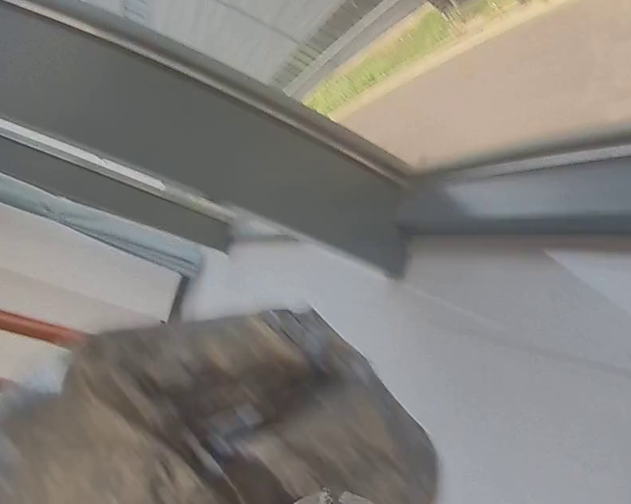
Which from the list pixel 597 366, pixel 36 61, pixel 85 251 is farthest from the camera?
pixel 85 251

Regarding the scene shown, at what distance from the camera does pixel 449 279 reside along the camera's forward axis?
0.604 metres

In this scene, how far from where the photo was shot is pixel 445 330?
576 mm

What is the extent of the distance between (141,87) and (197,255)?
2270 millimetres

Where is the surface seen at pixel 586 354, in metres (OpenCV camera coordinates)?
(0.281, 0.102, 0.371)

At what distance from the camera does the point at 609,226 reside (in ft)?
1.213

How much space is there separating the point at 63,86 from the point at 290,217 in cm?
36.8

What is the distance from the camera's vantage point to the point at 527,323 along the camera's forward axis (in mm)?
451

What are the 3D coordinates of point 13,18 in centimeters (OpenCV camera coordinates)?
(-40.9, -32.3, 45.3)

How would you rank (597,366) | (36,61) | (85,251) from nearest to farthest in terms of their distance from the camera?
(597,366)
(36,61)
(85,251)

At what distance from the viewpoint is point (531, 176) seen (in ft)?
1.494

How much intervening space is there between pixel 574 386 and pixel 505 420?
9.3 cm

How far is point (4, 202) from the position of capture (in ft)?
7.524

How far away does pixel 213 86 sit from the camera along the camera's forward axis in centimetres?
56.6

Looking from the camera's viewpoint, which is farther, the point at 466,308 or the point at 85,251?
the point at 85,251

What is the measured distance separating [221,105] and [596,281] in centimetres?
53.2

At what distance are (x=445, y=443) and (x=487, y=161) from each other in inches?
15.05

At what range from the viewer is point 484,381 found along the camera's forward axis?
47.8cm

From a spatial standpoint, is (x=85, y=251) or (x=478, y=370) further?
(x=85, y=251)

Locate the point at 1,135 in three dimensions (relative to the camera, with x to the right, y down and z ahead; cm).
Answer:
(-144.4, -55.8, 162.6)

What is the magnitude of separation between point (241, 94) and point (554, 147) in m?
0.424

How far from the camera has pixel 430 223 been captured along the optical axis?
62.2cm

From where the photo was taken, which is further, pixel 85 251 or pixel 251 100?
pixel 85 251
